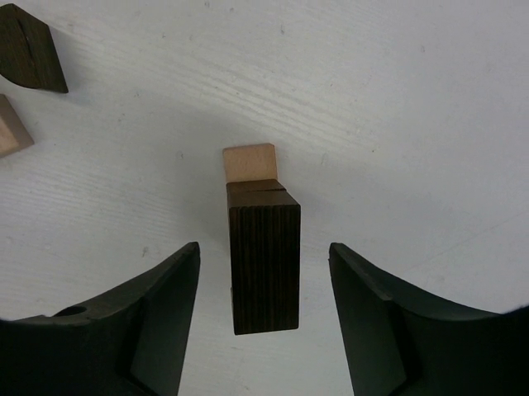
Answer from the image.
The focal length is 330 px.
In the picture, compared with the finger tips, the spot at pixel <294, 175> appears higher.
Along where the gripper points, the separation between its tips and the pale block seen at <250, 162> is 2.1 in.
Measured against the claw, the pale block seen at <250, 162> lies left.
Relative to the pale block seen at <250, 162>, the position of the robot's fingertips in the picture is lower.
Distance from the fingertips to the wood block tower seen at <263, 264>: 0.5 in.
